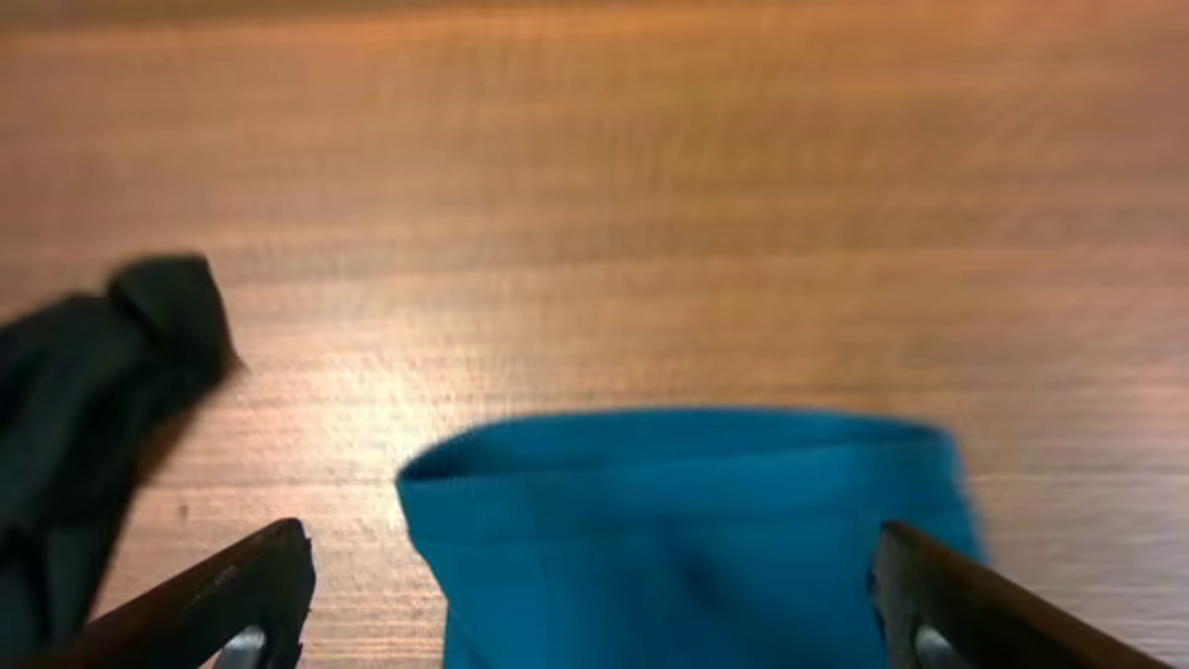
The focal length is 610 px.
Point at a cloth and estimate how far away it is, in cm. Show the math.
Position in the image: (641, 539)
Opposite edges: (413, 538), (978, 538)
Apparent size = 978 - 413 = 565 px
Actual size ~ 17.9 cm
Distance = focal length * actual size / apparent size = 610 * 17.9 / 565 = 19.3 cm
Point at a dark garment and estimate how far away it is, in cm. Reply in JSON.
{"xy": [114, 359], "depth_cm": 19.7}
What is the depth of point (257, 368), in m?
0.220
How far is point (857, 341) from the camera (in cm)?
19.9
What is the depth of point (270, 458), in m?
0.213
